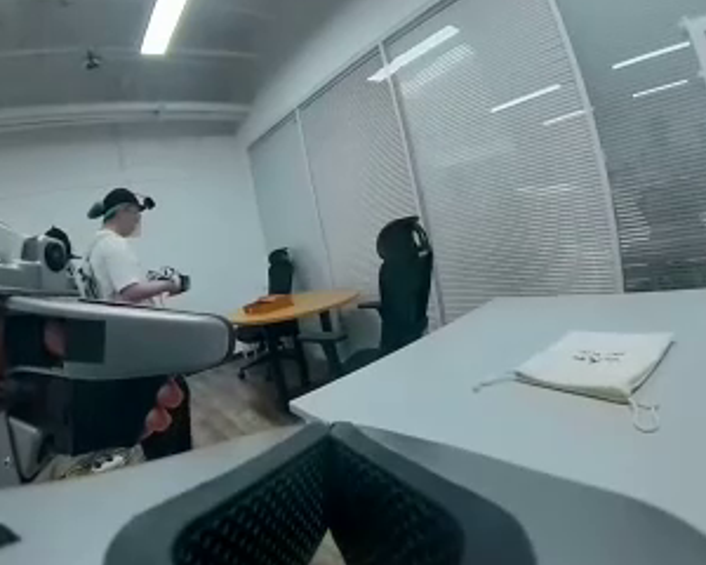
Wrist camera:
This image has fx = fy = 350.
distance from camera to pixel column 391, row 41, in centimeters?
207.2 centimeters
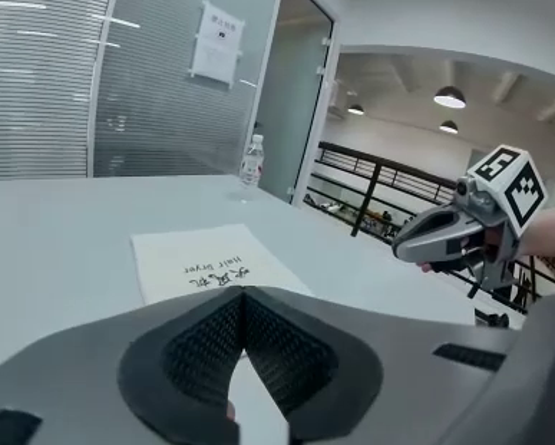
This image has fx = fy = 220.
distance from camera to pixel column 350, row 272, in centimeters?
49.1 centimeters
